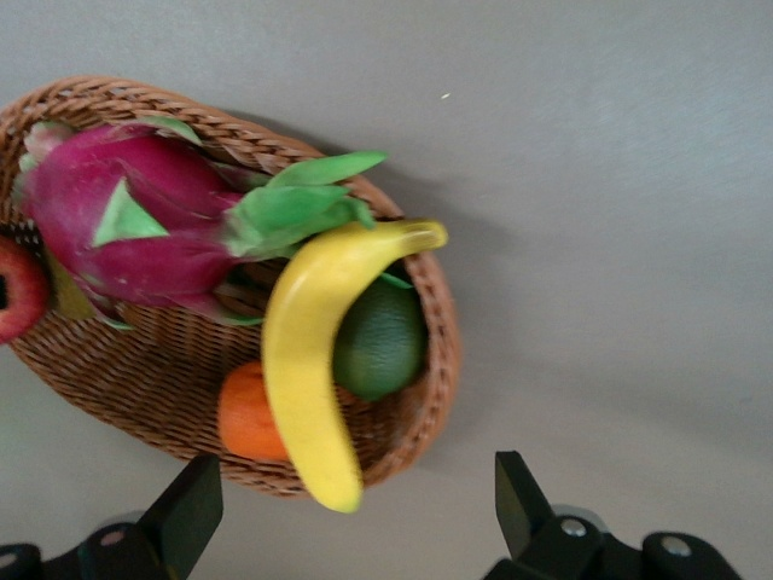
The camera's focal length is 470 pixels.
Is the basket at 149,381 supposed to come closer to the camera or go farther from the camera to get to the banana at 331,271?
closer
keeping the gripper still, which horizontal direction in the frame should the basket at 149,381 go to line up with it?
right
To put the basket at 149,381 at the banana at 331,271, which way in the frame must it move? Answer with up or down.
up
